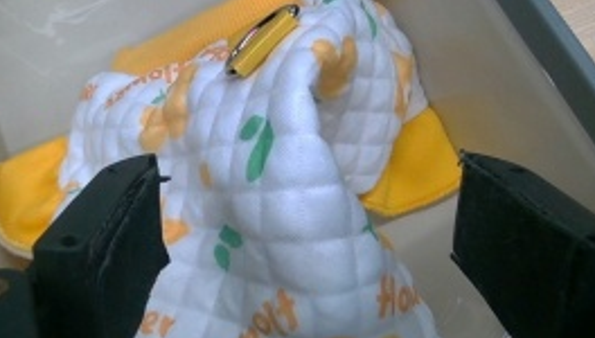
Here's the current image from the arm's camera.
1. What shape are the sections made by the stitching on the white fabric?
Roughly square
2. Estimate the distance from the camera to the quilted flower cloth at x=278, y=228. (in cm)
10.6 centimetres
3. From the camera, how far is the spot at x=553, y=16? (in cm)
13.0 centimetres
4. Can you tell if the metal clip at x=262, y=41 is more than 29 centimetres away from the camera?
no
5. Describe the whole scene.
A white quilted fabric item with orange flowers, green leaves and orange lettering lies crumpled in a pale bin, with yellow fabric showing at its edges. A small yellow piece with a metal ring rests near the top of it. Two black gripper fingers come in from the left and right.
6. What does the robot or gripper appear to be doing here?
It seems to be reaching into a bin to pick up a piece of fabric.
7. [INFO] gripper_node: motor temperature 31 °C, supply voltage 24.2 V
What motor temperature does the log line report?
The log line reports a motor temperature of 31 °C.
